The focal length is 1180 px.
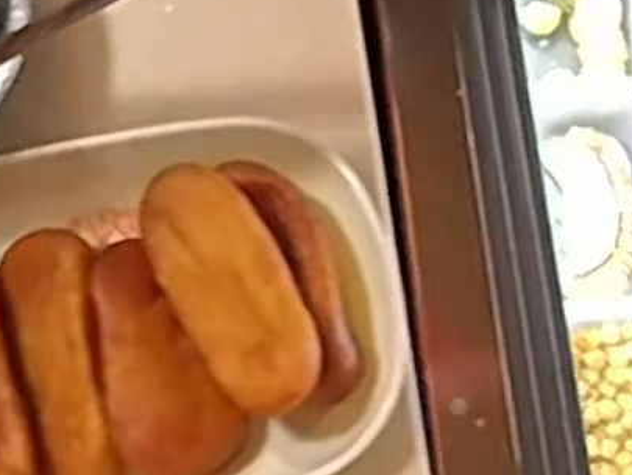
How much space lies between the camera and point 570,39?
2.765ft

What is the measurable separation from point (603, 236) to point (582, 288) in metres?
0.041

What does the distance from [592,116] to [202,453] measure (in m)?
0.484

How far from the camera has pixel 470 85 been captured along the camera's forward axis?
57.3cm

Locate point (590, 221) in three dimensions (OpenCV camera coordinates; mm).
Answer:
(185, -11, 784)

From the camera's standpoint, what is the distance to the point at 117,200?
441 millimetres

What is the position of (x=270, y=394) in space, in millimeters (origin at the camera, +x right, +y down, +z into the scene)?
(-14, 50, 380)

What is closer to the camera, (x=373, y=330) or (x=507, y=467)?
(x=373, y=330)

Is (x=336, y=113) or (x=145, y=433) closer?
(x=145, y=433)

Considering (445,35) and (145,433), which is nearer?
(145,433)

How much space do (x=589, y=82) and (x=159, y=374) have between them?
1.635 ft

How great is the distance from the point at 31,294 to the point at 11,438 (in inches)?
2.06

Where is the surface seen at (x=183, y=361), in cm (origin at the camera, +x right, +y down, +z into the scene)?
(-4.4, 4.1, 39.6)

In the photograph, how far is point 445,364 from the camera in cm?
52.2

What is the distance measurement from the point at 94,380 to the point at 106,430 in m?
0.017

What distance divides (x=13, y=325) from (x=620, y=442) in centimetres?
43.8

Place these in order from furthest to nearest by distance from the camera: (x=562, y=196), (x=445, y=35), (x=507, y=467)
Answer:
(x=562, y=196) > (x=445, y=35) > (x=507, y=467)

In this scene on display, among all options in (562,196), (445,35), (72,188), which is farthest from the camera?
(562,196)

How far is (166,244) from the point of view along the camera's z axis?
1.302 feet

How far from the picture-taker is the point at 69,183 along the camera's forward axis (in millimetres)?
438

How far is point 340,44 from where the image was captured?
18.30 inches

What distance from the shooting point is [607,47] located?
0.824 meters

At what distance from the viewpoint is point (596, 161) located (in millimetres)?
796
